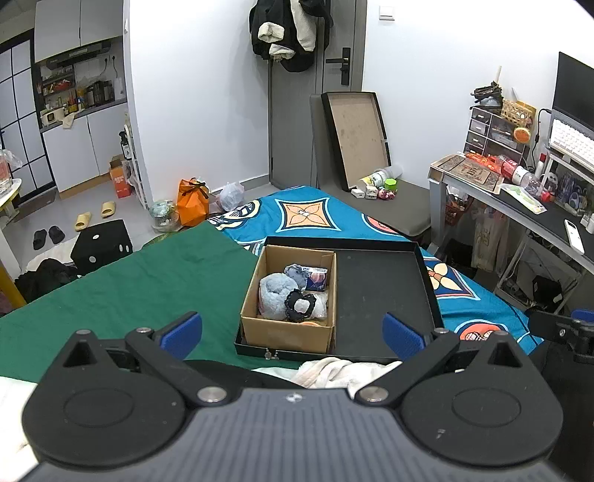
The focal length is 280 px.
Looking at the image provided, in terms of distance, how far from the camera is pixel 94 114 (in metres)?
1.73

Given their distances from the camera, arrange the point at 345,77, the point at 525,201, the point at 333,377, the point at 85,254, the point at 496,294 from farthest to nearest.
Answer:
the point at 345,77
the point at 85,254
the point at 496,294
the point at 525,201
the point at 333,377

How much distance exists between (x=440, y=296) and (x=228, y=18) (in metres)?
1.66

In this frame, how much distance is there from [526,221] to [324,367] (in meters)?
0.54

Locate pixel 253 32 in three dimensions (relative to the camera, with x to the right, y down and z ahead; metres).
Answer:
(-0.206, -1.132, 1.115)

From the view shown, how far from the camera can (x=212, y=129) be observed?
1.50 metres

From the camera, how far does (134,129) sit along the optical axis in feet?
4.15

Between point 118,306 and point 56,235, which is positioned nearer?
point 118,306

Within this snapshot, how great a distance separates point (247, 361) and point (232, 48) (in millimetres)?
1602

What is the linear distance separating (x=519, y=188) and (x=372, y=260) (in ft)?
1.53

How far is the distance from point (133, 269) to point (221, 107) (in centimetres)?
122.1

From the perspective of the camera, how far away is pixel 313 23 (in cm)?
101.5

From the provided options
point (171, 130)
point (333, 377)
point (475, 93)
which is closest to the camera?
point (333, 377)

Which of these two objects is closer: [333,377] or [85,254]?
[333,377]

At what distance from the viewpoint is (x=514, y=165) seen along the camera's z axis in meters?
0.57

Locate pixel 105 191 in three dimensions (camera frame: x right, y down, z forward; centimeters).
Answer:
(-158.7, -47.7, 191.7)

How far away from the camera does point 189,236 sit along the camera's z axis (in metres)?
0.74

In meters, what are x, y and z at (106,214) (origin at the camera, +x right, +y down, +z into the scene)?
(-1.293, -0.229, 1.596)

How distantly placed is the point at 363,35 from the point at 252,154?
42.40 inches

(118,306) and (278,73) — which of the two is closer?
(118,306)

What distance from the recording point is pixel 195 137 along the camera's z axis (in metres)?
1.46

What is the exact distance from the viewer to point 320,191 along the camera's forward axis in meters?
0.94

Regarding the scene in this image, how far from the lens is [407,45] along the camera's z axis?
830 millimetres
